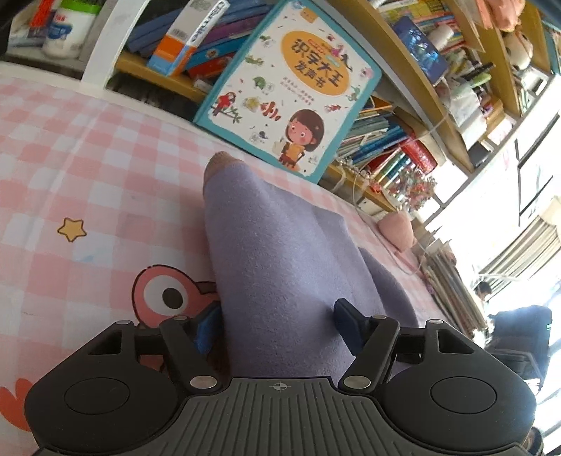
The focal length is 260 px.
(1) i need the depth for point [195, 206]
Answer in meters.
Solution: 0.224m.
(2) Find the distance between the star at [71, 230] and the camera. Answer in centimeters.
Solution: 12.6cm.
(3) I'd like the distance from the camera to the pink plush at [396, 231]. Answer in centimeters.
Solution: 55.6cm.
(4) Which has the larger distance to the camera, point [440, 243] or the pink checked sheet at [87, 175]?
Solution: Point [440, 243].
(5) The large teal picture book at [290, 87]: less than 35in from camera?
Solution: Yes.
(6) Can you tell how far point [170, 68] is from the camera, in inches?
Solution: 11.5in.
